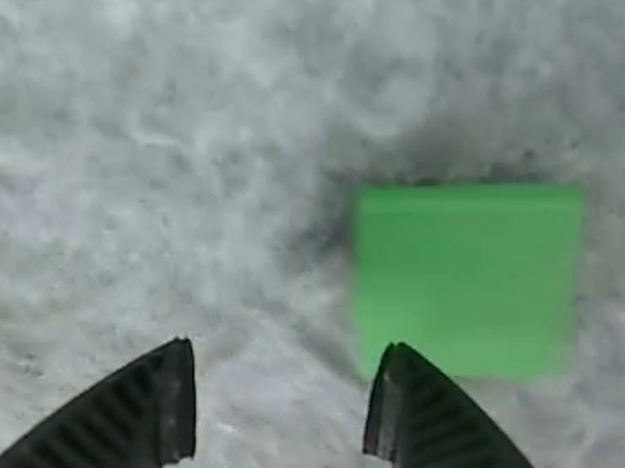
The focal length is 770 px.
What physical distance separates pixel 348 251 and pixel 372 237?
0.01m

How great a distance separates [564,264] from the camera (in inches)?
5.21

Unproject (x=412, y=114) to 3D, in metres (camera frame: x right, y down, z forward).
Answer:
(0.017, -0.020, 0.131)

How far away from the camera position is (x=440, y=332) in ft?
0.45

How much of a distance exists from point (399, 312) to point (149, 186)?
0.163 ft

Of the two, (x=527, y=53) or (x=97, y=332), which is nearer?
(x=527, y=53)

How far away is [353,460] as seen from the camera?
0.16m

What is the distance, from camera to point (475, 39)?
12.6 cm

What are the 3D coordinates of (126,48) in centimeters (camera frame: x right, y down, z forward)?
(-3.0, -3.0, 12.4)

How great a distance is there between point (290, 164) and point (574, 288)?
5.8cm

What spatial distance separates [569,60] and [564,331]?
0.05 m

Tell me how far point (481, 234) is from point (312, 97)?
0.04 metres

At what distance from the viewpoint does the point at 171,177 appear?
0.440 feet

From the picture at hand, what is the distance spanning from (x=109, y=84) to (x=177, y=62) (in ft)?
0.04

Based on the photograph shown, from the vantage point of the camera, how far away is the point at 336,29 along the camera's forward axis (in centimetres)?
12.4

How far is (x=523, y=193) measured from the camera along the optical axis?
0.13m

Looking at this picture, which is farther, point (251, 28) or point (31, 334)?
point (31, 334)

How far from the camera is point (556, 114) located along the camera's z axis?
0.432ft

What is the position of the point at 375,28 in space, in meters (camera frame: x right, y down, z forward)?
(0.010, -0.033, 0.124)

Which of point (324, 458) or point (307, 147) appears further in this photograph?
point (324, 458)

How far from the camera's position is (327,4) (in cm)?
12.2
